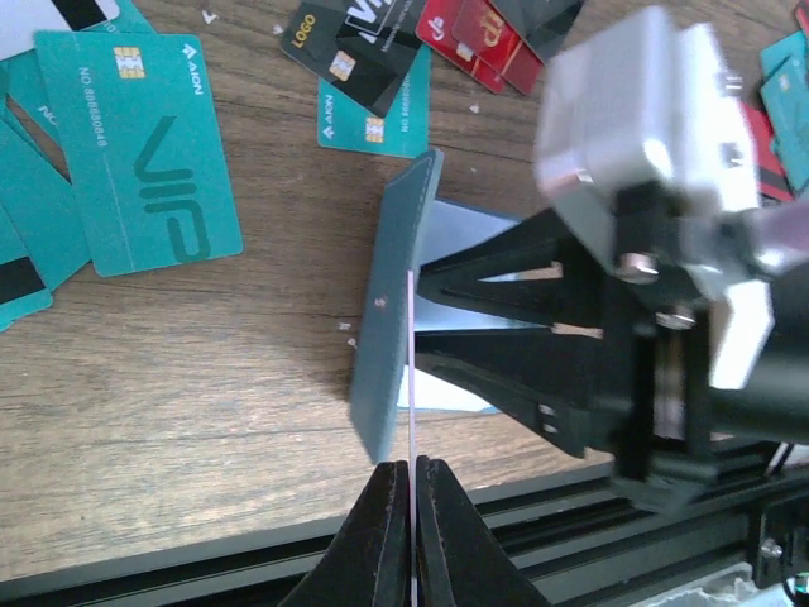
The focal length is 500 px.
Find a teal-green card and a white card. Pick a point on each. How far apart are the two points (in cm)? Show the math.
Teal-green card: at (130, 95), depth ≈ 18.2 cm
White card: at (27, 22), depth ≈ 16.7 cm
Gap in the image plane ≈ 3.2 cm
Depth gap = 18.2 − 16.7 = 1.5 cm
Straight-line distance = √(gap in the image plane² + depth gap²) = √(3.2² + 1.5²) = 3.5 cm
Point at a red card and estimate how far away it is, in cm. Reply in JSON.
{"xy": [478, 28], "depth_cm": 24.4}
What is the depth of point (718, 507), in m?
0.369
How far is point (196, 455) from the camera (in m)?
0.205
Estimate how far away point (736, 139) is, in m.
0.097
